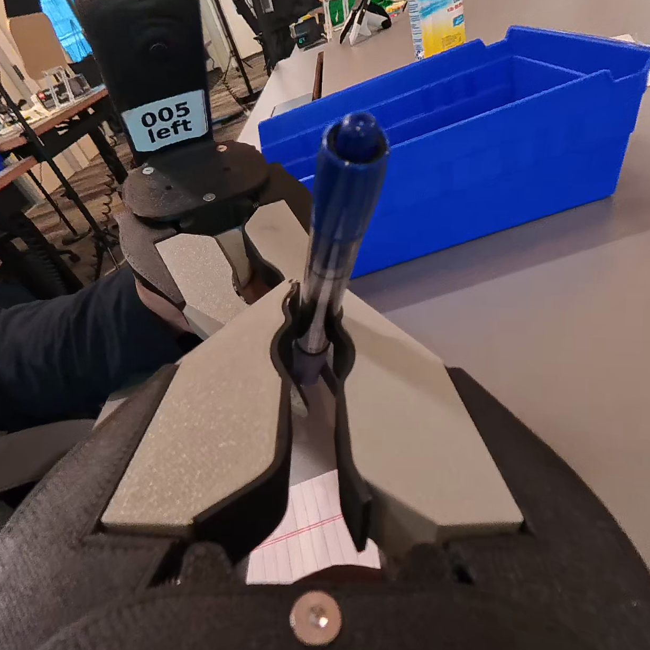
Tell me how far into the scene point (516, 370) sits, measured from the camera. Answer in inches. Somewhere near 10 in.
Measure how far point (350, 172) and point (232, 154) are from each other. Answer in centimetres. roughly 18 cm
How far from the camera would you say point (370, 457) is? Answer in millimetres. I'd estimate 75 mm.
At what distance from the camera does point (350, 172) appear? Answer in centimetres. About 7 cm.
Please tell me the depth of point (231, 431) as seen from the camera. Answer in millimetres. I'd say 79 mm.
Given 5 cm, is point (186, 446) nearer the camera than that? nope
